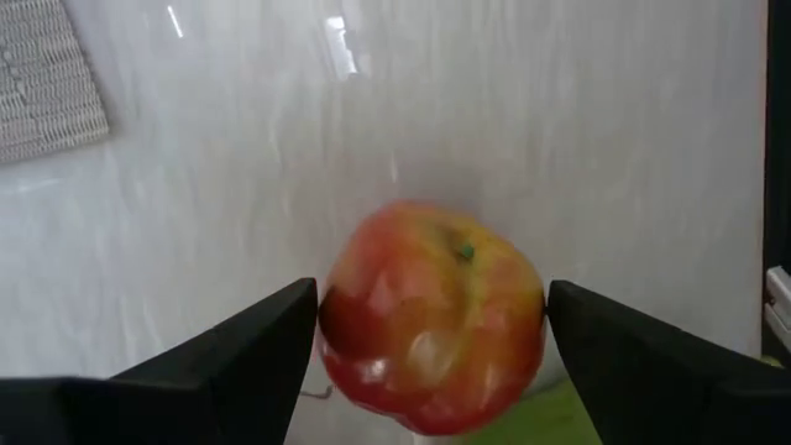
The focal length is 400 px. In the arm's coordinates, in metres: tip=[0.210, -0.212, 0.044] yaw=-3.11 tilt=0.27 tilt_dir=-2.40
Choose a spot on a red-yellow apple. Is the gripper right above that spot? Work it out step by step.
Red-yellow apple: at (370, 323)
Spot straight below the gripper: (436, 296)
Offset right in the image ≈ -0.019 m
Offset up in the image ≈ -0.001 m
Image right, in the arm's axes = (cos(yaw), sin(yaw)) = (cos(-3.11), sin(-3.11)) = (-1.000, -0.032)
Image up, in the arm's axes = (-sin(yaw), cos(yaw)) = (0.032, -1.000)
Move = offset right × image right + offset up × image up = -0.019 × (-1.000, -0.032) + (-0.001) × (0.032, -1.000) = (0.019, 0.002) m
Goal = tip + move = (0.210, -0.212) + (0.019, 0.002) = (0.229, -0.210) m
Length of the move = √(0.019² + 0.002²) = 0.019 m
Lined up (within 0.02 m)? 0.019 < 0.02, so yes
